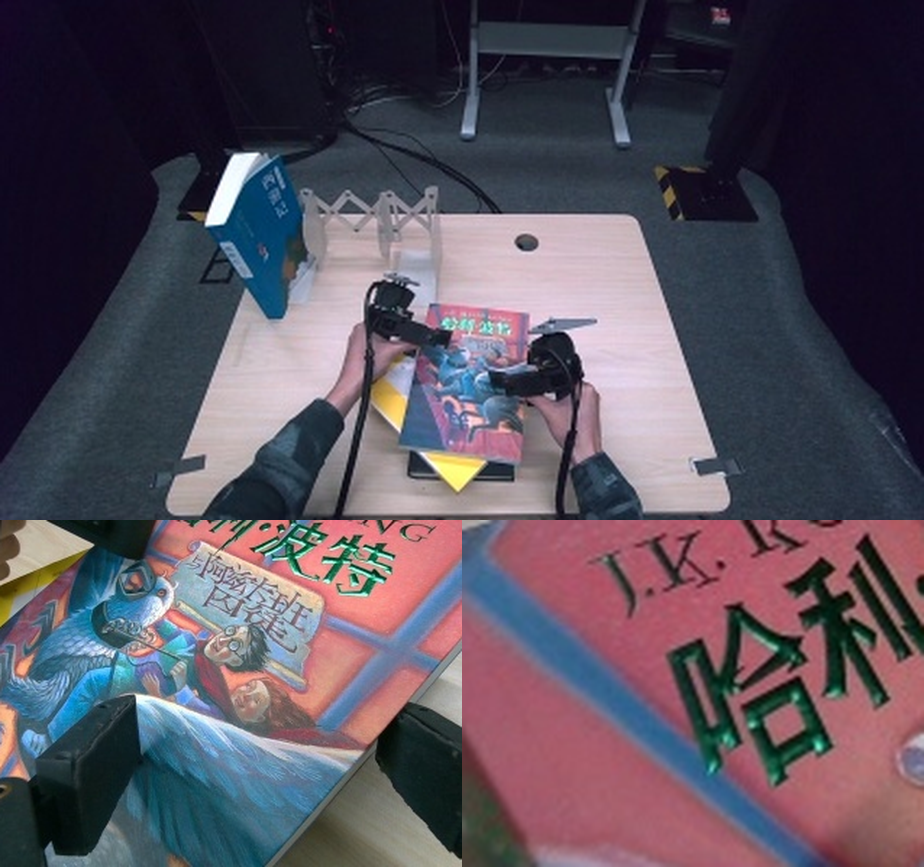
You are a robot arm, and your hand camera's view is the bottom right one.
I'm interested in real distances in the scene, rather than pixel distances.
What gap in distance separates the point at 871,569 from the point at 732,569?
0.03 m

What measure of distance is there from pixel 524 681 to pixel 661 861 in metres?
0.03

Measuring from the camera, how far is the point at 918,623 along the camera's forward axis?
0.13m

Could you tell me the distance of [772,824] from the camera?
0.10 metres

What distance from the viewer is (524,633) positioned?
98 millimetres

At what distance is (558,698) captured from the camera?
0.10 metres

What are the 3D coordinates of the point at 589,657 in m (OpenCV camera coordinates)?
(-0.014, -0.005, 0.101)

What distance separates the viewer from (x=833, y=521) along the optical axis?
12.3 cm

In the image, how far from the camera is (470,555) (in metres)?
0.10

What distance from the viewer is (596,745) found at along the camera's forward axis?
0.312ft

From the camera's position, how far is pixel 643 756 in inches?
3.85

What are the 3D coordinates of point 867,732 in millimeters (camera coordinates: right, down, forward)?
(25, 6, 117)

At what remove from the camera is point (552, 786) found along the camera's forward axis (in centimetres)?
9.0

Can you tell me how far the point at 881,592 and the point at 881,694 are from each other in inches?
0.76

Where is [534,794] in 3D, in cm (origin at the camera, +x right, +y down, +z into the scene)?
(-1.9, 1.2, 8.8)
